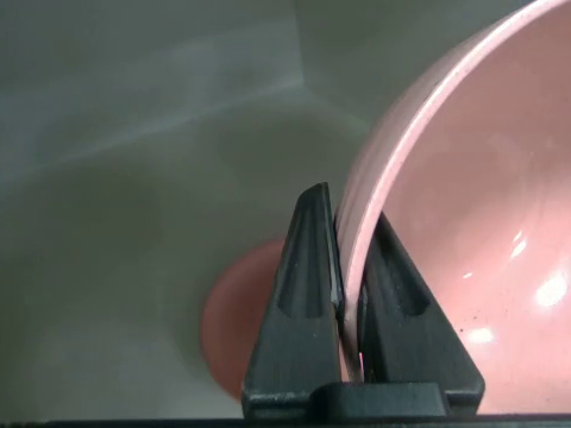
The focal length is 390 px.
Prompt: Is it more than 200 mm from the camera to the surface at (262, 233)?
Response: yes

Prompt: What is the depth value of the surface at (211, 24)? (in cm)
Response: 59.6 cm

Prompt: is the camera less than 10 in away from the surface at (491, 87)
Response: yes

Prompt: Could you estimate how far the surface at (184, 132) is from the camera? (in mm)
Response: 570 mm

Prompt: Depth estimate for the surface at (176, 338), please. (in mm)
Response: 318 mm

